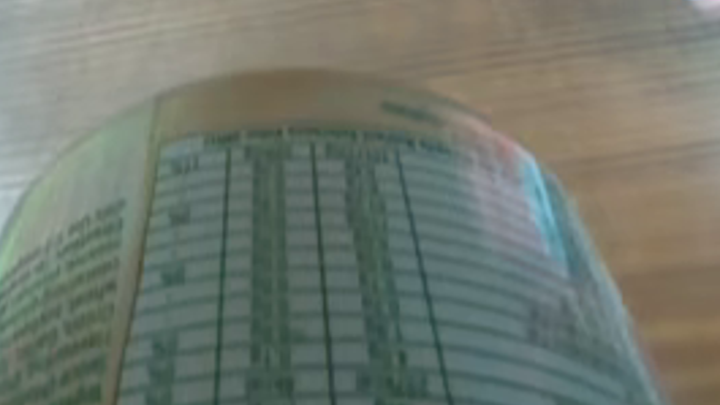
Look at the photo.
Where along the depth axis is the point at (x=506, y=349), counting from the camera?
~65 mm
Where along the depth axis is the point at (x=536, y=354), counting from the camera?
~66 mm
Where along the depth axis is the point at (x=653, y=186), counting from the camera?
~247 mm
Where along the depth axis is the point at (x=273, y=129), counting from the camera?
~80 mm
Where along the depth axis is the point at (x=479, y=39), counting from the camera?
~216 mm
